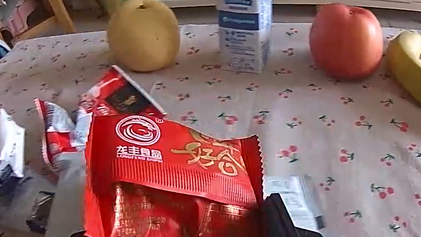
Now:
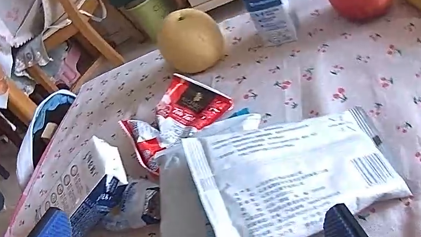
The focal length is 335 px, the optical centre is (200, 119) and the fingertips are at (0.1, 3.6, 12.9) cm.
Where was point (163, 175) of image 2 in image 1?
[62, 185]
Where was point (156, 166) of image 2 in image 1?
[58, 168]
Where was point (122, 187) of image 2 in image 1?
[15, 179]
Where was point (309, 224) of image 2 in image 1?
out of view
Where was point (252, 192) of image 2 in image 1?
out of view
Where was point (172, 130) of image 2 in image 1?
[89, 130]
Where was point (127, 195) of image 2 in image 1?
[18, 190]
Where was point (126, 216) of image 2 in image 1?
[10, 213]
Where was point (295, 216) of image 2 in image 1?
out of view
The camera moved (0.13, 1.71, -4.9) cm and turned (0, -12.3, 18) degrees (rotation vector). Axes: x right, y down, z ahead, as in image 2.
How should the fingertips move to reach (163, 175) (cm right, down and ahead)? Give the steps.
Match in image 1: (62, 185)
Lens distortion: too large to triangulate
Estimated depth: about 25.5 cm
Right of the camera = (x - centre x) * depth / focal length = (163 - 200) * 25.5 / 335 = -2.8 cm
Down from the camera = (y - centre y) * depth / focal length = (175 - 119) * 25.5 / 335 = 4.3 cm
Offset = (right, down, depth) - fingertips = (-2.8, 4.3, 25.5) - (0.1, 3.6, 12.9) = (-2.9, 0.7, 12.6) cm
Between the fingers? no
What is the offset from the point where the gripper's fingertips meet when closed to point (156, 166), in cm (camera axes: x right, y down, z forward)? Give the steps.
Match in image 1: (58, 168)
Lens distortion: too large to triangulate
Estimated depth: about 31.6 cm
Right of the camera: about -4.2 cm
Down from the camera: about 4.6 cm
Offset = (right, down, depth) - fingertips = (-4.2, 4.6, 31.6) - (0.1, 3.6, 12.9) = (-4.3, 1.0, 18.7) cm
Between the fingers? no
